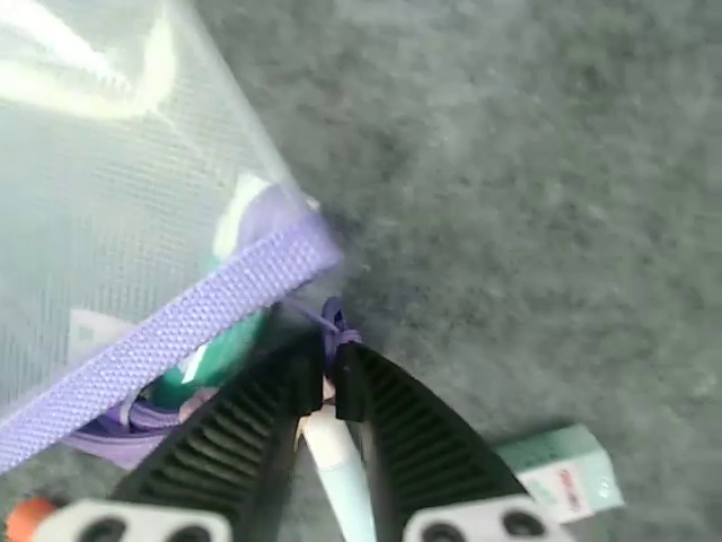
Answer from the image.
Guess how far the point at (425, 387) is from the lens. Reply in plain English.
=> The depth is 11.0 cm.
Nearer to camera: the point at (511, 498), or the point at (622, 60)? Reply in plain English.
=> That would be the point at (511, 498).
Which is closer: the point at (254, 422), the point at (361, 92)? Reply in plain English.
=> The point at (254, 422), by the look of it.
